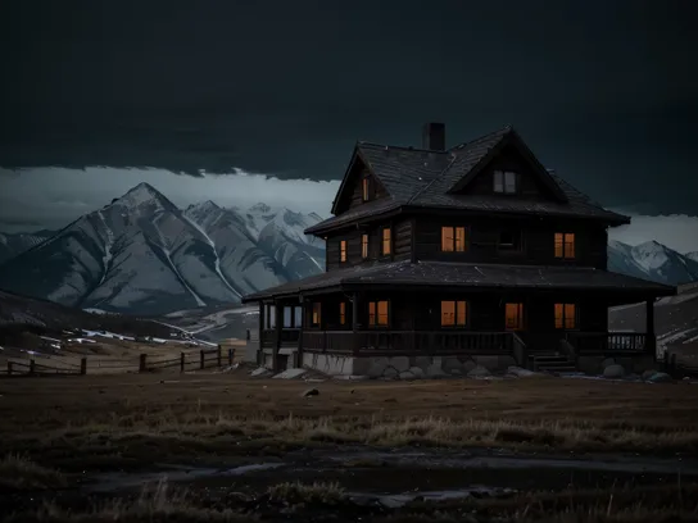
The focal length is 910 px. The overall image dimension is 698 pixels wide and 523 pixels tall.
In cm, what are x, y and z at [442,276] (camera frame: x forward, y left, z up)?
(4074, -416, -66)

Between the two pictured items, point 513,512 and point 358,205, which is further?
point 358,205

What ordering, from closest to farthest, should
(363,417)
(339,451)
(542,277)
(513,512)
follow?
(513,512) → (339,451) → (363,417) → (542,277)

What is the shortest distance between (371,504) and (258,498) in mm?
1528

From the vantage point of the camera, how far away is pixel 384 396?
28677mm

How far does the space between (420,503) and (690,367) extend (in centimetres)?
3827

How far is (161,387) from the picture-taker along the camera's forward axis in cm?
3355

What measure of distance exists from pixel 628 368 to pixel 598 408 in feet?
66.3

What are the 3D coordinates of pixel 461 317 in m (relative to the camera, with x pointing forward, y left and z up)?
(43.82, -5.41, -2.69)

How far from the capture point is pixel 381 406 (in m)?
25.1

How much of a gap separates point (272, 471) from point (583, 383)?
868 inches

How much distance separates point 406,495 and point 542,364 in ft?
96.4

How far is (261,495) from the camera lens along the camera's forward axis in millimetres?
12397

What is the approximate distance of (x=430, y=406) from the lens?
25.1 metres

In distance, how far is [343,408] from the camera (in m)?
24.8

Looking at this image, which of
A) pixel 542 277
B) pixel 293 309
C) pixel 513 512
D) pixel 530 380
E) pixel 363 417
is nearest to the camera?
pixel 513 512

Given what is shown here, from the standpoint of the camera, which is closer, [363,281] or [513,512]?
[513,512]

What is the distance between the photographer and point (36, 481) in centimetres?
1289

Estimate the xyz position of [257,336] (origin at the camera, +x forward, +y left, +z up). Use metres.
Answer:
(56.10, 5.64, -4.62)

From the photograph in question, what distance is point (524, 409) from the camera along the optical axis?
80.1ft

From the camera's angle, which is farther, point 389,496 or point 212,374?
point 212,374

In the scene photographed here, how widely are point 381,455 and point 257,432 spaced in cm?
345

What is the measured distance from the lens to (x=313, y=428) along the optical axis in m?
19.5
